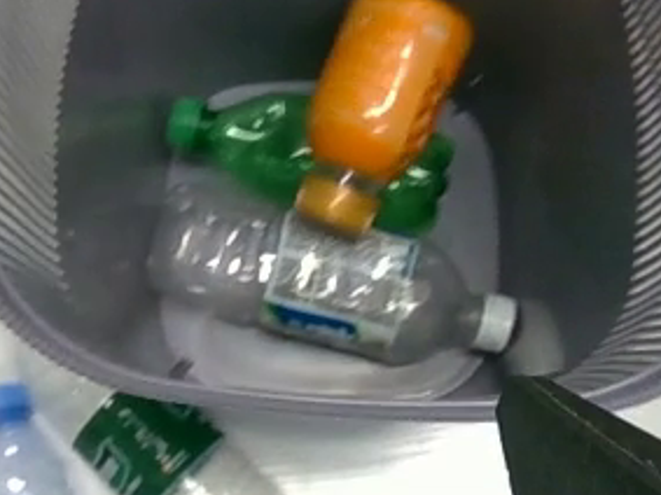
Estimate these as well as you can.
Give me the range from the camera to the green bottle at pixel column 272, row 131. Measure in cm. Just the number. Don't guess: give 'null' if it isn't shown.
50.3
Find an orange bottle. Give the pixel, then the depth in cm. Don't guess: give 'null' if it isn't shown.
column 388, row 82, 44.7 cm
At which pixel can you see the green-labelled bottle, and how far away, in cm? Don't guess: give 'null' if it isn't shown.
column 190, row 489, 46.8 cm
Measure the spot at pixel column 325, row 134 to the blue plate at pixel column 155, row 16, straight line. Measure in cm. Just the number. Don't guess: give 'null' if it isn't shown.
null
